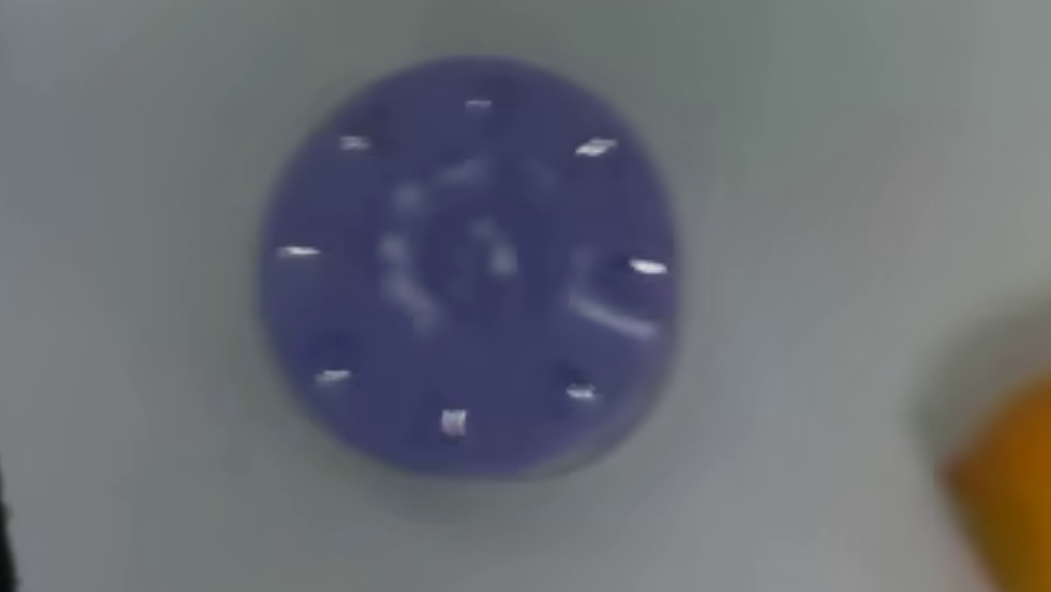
**Does the width of the container exceed 18 cm?**
no

